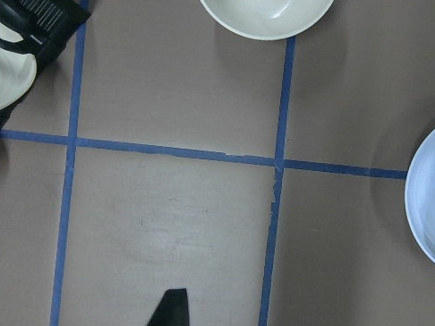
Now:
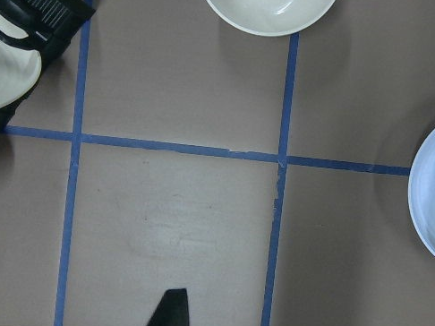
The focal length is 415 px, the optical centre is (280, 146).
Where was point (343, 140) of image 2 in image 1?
[340, 143]
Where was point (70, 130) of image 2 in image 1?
[65, 134]
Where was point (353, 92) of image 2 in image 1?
[350, 96]
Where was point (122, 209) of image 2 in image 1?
[117, 213]
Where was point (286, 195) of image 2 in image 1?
[283, 199]
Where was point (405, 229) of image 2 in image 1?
[402, 233]
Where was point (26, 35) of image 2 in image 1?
[21, 38]
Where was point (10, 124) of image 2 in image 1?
[4, 128]
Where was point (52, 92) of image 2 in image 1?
[47, 96]
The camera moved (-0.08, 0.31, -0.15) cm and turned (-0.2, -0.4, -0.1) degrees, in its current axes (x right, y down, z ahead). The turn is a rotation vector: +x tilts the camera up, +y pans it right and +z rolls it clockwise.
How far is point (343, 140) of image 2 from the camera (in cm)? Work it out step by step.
Same point in image 1: (340, 143)
Lens distortion: small
Without the rotation = (340, 143) rotated by (0.2, 0.4, 0.1) degrees = (343, 142)
Disparity in y = 142 - 140 = 2 px, too small to triangulate
Depth by eye ≈ 48.6 cm
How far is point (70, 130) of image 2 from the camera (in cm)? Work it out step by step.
Same point in image 1: (65, 134)
Lens distortion: small
Without the rotation = (65, 134) rotated by (0.2, 0.4, 0.1) degrees = (69, 132)
Disparity in y = 132 - 130 = 2 px, too small to triangulate
Depth by eye ≈ 48.0 cm
